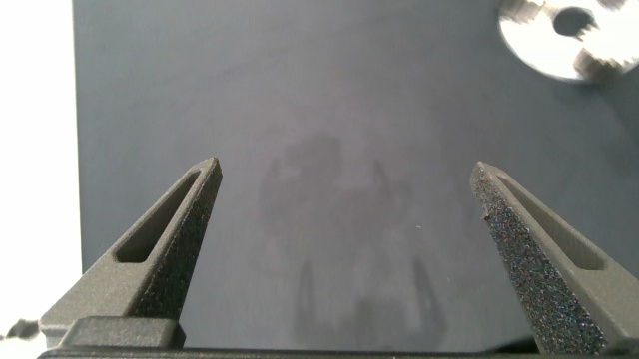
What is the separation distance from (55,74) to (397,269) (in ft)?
1.654

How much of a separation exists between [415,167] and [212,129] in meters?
0.232

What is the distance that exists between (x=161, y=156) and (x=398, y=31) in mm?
316

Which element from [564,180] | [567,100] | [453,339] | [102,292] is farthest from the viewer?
[567,100]

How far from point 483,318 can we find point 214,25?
1.490 ft

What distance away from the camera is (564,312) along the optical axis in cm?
7.6

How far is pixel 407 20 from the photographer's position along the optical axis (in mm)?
389

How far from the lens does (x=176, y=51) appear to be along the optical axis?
419 millimetres

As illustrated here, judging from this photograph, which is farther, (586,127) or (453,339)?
(586,127)

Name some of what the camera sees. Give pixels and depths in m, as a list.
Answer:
- plate (540, 50): 0.351 m

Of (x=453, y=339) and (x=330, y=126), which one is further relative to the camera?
(x=330, y=126)

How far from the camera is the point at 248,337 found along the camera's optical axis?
0.300m

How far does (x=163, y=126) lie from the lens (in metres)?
0.385

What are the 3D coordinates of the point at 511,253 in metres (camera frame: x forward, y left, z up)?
(0.098, -0.059, -0.023)

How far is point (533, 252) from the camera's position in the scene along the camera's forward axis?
87 millimetres

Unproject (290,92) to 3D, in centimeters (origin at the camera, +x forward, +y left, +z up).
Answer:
(37.8, 3.4, 10.2)

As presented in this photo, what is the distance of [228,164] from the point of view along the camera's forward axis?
360mm

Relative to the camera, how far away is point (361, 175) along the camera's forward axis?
13.23 inches
